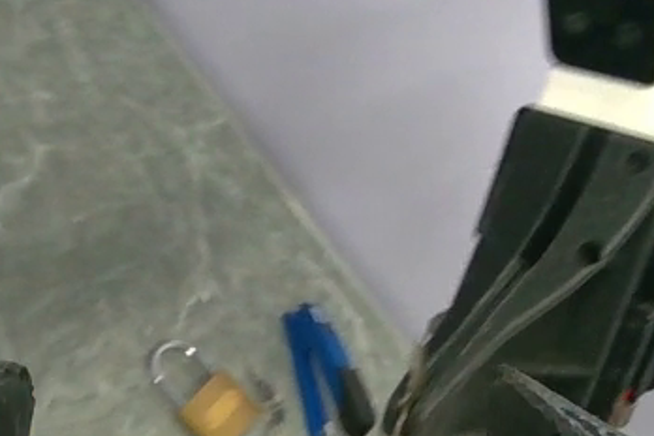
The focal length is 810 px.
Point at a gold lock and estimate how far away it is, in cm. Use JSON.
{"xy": [217, 410], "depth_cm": 67.1}
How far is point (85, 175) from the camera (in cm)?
74.2
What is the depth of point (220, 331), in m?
0.742
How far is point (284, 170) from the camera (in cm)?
96.4
